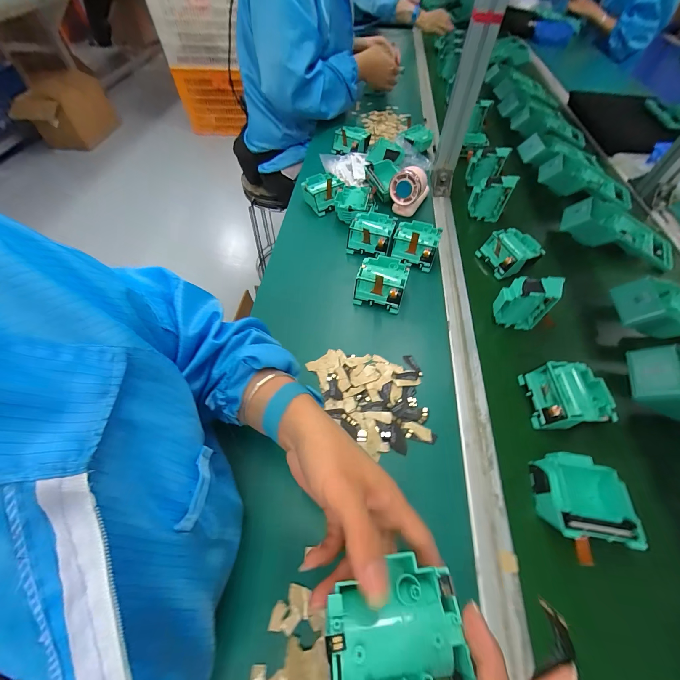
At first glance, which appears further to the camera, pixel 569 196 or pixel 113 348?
pixel 569 196

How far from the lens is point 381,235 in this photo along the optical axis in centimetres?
51.1

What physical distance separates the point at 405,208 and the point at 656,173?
54.1cm

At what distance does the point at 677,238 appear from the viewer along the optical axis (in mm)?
593

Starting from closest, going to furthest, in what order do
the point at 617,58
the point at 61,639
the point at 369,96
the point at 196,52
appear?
the point at 61,639
the point at 369,96
the point at 617,58
the point at 196,52

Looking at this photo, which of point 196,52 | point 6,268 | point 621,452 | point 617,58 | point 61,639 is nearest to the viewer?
point 61,639

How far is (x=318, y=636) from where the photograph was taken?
26.0 cm

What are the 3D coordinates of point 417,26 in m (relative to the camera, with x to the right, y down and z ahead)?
(0.325, -1.315, 1.256)

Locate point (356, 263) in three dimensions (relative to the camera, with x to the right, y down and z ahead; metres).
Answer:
(0.029, -0.137, 0.535)

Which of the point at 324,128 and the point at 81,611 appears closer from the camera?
the point at 81,611

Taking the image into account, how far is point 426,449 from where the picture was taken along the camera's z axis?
13.77 inches

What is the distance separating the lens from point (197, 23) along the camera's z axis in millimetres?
1861

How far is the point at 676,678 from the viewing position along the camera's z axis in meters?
0.283

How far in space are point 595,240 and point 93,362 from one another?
2.464ft

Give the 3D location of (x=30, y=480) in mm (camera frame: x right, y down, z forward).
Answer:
(-130, 59, 126)

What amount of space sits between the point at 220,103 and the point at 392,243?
2389mm

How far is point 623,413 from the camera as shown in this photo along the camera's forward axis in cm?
38.5

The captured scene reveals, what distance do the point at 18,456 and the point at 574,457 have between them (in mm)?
446

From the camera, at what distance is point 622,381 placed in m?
0.413

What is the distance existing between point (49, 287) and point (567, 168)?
85.6 cm

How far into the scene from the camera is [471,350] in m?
0.425

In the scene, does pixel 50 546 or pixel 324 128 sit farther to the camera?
pixel 324 128

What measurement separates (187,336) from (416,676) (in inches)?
11.35
